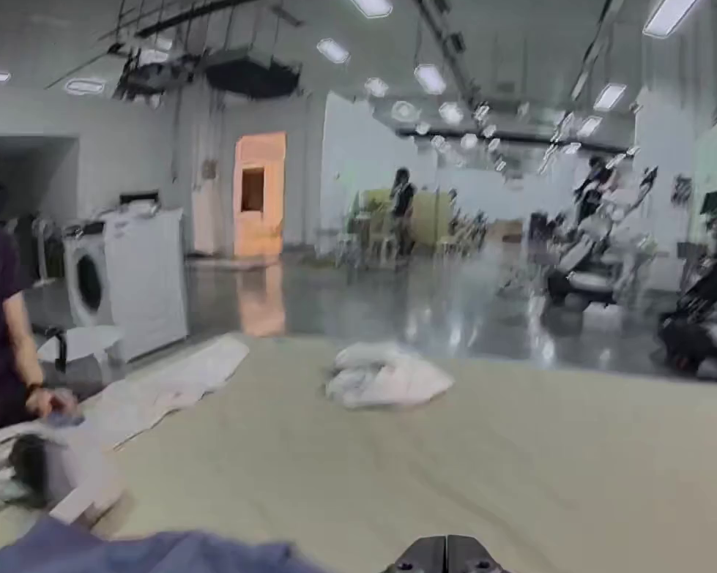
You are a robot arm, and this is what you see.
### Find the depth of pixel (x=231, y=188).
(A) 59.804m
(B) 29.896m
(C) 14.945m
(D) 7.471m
D

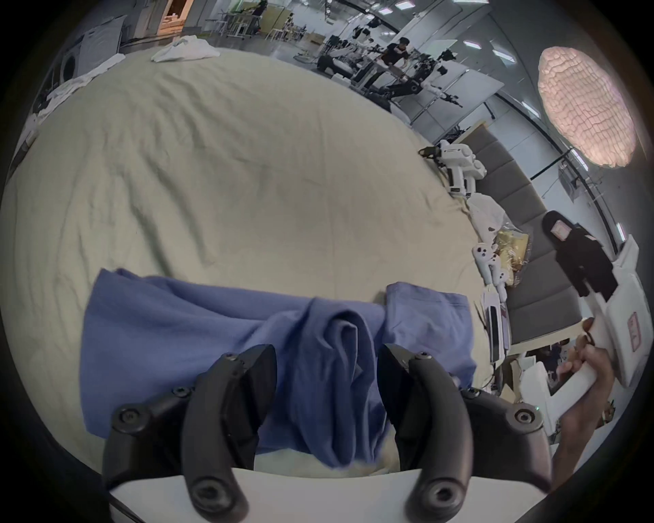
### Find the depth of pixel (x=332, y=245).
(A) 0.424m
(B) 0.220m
B

